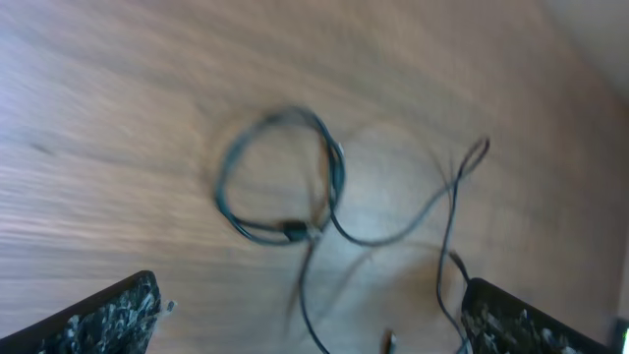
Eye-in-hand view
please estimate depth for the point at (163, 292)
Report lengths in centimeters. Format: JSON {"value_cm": 20.4}
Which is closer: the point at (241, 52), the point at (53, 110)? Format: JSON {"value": "point at (53, 110)"}
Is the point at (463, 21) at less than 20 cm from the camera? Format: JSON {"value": false}
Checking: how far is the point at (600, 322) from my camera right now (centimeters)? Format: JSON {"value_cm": 64.4}
